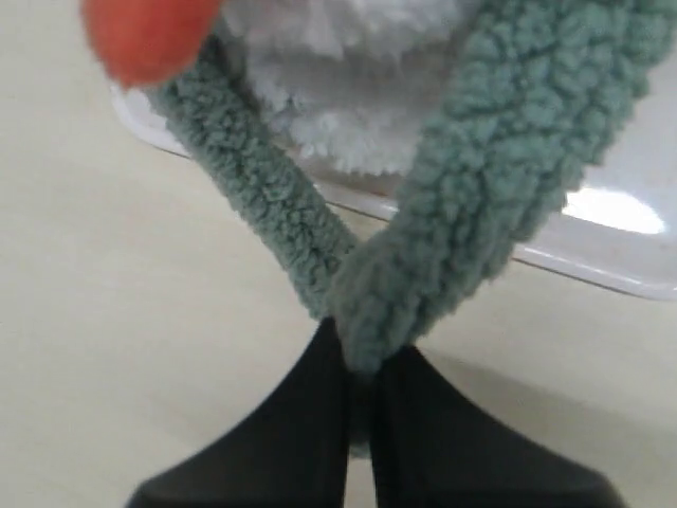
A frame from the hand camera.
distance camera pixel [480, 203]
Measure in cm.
9.2 cm

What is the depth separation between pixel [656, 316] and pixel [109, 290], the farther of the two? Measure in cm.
6.4 cm

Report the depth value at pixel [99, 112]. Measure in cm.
25.1 cm

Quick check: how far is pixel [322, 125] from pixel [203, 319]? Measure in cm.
13.0 cm

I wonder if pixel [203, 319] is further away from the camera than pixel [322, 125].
yes

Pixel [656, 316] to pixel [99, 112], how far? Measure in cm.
24.8 cm

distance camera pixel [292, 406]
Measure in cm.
7.8 cm

